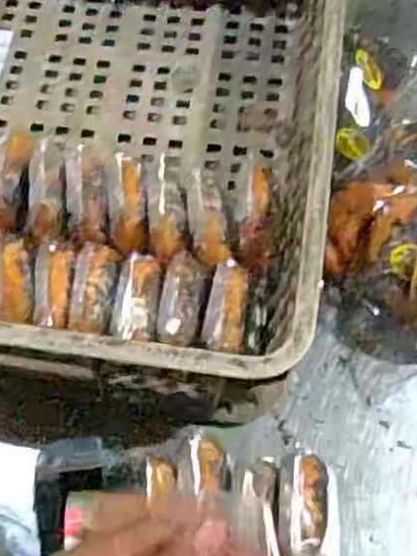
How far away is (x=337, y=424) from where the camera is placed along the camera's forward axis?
66.7cm

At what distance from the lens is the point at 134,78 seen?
826 mm

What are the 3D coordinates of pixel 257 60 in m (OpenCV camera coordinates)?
(0.050, -0.232, 0.840)

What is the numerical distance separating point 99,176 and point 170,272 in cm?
11.3

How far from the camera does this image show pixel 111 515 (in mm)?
345

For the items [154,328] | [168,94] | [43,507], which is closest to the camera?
[43,507]

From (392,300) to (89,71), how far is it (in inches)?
16.03

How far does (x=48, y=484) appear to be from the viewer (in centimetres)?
52.9

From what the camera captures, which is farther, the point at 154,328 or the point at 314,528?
the point at 154,328

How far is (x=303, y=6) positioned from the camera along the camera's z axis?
86.3 cm

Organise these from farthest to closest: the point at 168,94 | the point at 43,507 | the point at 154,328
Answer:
the point at 168,94 → the point at 154,328 → the point at 43,507

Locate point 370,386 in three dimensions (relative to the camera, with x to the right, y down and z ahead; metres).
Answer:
(0.142, 0.098, 0.686)

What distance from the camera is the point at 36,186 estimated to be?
652 millimetres

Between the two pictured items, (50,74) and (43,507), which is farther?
(50,74)

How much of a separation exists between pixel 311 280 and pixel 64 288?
0.652 feet

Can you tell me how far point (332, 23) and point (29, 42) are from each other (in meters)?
0.346

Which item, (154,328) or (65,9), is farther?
(65,9)

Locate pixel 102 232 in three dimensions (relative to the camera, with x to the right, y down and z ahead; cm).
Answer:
(-9.1, -3.9, 64.1)

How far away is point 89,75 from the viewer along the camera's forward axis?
2.717ft

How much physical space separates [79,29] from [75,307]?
39.2cm

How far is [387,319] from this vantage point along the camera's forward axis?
0.689 m

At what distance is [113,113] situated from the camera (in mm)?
801

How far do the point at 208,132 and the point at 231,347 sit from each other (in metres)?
0.286
